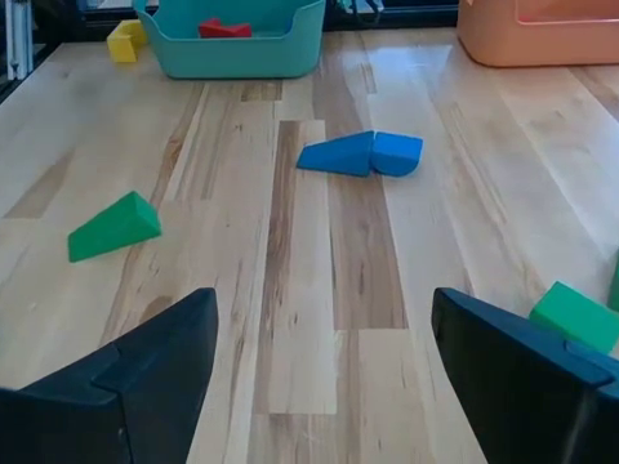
[request] Pushing the yellow block near (125, 39) from its right side in the image, would it travel toward the middle or the edge of the photo?
[reply] the edge
[request] If someone pokes the right side of the blue block near (395, 148) from the camera's perspective, does it slide farther or closer with respect to the yellow block near (125, 39)?
[reply] closer
[request] If this image were a map with north pointing up, which of the blue block near (395, 148) or the yellow block near (125, 39) would lie further north?
[reply] the yellow block
